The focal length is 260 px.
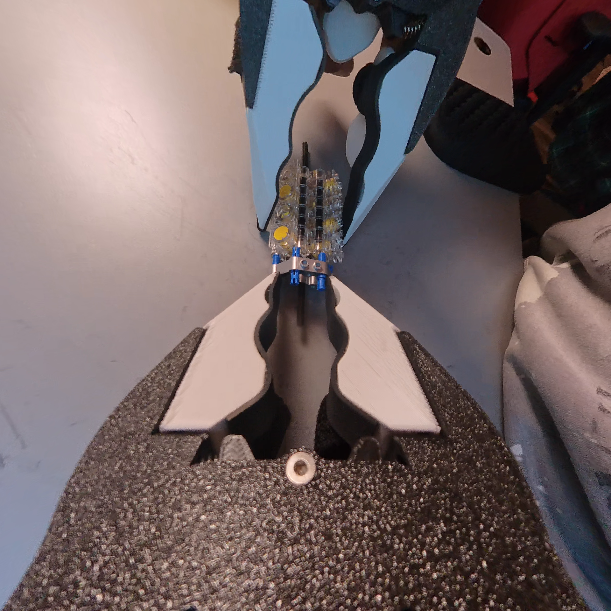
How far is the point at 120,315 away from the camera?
5.18 inches

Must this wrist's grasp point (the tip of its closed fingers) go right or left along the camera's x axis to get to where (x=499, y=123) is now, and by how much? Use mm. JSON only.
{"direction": "right", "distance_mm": 228}

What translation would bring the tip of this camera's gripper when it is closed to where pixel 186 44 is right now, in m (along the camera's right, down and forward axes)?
(-0.091, -0.186, 0.045)

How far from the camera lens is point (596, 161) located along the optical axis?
3.360ft

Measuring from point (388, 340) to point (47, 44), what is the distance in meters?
0.265

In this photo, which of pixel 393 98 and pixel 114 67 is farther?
pixel 114 67

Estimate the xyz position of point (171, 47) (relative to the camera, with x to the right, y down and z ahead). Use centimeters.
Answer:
(-10.0, -19.2, 19.1)

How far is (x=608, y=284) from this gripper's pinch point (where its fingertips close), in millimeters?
215

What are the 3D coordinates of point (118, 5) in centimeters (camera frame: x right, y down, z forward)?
(-13.5, -21.6, 18.5)

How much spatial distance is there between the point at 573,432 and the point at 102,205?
297 mm

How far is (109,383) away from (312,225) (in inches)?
5.45

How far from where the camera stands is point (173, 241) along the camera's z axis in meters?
0.152

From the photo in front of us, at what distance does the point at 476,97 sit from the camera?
0.298m

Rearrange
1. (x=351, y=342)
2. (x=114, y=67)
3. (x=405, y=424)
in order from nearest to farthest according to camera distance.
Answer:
(x=405, y=424)
(x=351, y=342)
(x=114, y=67)

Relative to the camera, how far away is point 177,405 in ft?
0.224

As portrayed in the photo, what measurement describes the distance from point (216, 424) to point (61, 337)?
11.0cm

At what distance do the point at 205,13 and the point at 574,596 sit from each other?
1.177 ft

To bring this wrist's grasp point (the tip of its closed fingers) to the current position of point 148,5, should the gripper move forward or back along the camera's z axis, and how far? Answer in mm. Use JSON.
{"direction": "forward", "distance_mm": 42}

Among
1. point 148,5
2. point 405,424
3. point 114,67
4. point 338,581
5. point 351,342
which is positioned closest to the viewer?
point 338,581

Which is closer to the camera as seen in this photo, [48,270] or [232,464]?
[232,464]

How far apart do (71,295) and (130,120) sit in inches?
4.70

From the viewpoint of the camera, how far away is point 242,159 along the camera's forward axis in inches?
7.30

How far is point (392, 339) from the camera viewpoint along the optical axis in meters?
0.091

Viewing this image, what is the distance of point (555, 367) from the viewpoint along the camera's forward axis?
6.69 inches

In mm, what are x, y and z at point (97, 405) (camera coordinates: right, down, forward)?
(-96, 46, 118)

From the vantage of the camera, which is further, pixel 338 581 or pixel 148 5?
pixel 148 5

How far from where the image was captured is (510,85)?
394mm
